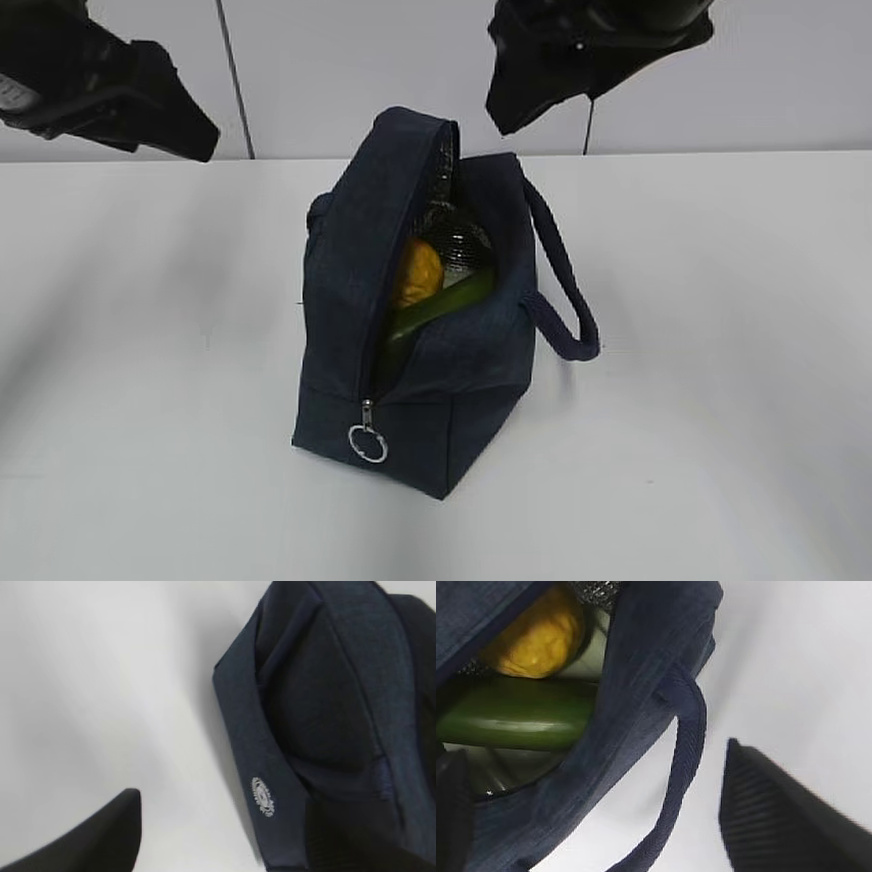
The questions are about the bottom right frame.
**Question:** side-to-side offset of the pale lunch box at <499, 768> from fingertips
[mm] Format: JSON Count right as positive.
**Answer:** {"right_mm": -54}

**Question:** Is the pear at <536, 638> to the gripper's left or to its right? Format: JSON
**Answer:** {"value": "left"}

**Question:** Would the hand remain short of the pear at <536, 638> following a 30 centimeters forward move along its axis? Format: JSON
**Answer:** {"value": false}

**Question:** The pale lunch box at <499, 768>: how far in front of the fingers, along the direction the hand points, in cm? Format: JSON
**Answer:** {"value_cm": 14.5}

